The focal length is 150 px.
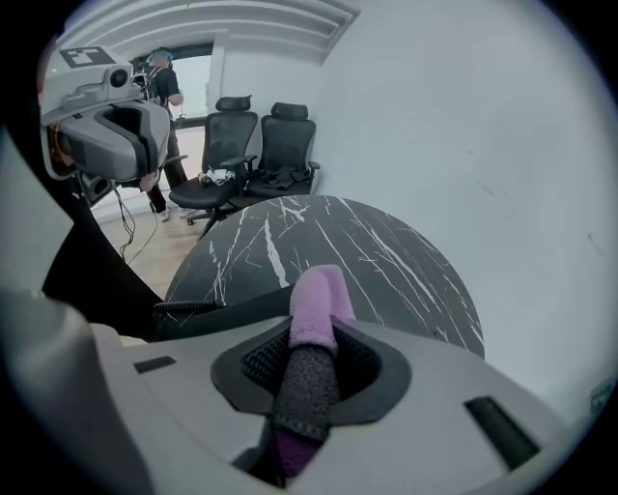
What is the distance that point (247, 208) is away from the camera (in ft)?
1.311

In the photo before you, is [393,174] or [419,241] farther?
[393,174]

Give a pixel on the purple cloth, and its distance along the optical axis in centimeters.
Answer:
(320,305), 10.3 centimeters

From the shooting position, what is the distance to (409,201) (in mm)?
560

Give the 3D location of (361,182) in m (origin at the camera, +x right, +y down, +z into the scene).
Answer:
(0.291, -0.384, 0.814)

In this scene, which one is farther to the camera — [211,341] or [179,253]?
[179,253]

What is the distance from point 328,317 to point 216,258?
26.9cm

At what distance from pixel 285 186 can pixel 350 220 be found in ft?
2.715

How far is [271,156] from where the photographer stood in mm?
1224

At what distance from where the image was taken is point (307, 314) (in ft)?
0.315

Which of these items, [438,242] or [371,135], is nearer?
[438,242]

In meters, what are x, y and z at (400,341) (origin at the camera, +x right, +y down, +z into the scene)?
(0.046, 0.050, 0.061)

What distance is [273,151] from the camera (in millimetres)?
1207

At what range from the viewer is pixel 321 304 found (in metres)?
0.104

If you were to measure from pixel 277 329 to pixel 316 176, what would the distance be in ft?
4.664

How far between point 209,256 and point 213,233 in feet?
0.237

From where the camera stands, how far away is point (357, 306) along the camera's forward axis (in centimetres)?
25.7

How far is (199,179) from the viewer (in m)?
0.915
